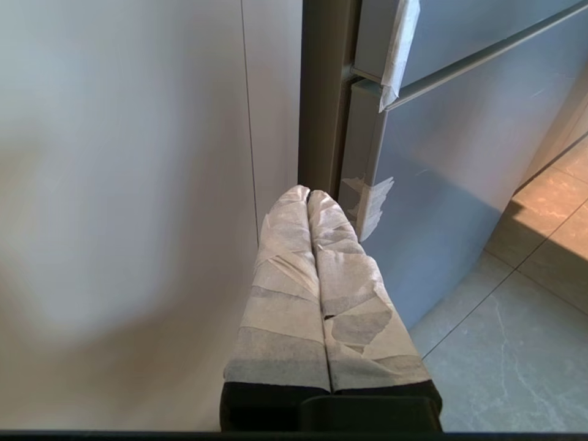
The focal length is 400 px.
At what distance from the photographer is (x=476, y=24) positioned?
42.2 cm

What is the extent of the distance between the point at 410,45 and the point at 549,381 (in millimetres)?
987

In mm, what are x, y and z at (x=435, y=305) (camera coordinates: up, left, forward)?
(-238, -386, 1139)

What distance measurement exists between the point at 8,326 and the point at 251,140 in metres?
0.282

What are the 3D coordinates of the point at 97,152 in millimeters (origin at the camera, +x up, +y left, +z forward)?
(53, 156, 305)

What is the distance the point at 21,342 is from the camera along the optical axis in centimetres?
35.6

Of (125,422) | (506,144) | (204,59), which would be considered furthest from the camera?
(506,144)

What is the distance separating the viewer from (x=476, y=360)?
1.037 meters

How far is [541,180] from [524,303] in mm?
571

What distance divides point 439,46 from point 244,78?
0.640 ft

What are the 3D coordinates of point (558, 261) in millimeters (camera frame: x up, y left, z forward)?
(-125, -790, 1258)

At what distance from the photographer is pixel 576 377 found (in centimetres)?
101.7

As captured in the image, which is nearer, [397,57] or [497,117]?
[397,57]

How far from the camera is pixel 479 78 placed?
492 millimetres

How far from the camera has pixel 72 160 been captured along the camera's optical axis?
0.295 m

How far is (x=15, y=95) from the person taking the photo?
0.246m

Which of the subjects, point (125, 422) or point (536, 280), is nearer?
point (125, 422)

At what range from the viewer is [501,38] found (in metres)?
0.495

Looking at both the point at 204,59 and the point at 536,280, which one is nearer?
the point at 204,59

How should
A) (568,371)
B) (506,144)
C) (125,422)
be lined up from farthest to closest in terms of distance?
(568,371), (506,144), (125,422)

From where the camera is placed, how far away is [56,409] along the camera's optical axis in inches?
17.35

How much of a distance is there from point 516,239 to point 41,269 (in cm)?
134.4

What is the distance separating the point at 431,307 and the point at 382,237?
598 mm
